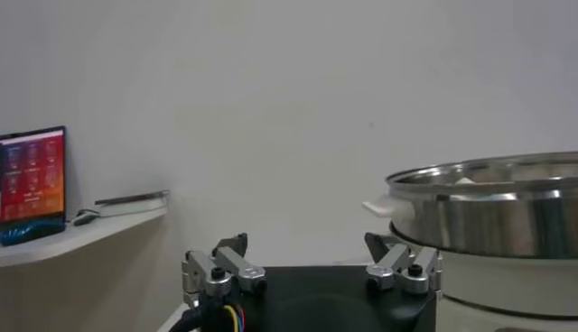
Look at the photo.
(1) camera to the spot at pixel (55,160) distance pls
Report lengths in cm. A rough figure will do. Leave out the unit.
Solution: 71
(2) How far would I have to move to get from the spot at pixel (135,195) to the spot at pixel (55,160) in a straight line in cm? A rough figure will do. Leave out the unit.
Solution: 21
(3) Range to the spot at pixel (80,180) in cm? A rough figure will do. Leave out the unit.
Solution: 72
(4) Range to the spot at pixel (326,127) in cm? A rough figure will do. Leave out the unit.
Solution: 69
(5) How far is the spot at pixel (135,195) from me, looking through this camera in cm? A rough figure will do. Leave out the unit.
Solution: 71
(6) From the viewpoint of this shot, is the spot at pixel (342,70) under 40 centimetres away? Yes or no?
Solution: no
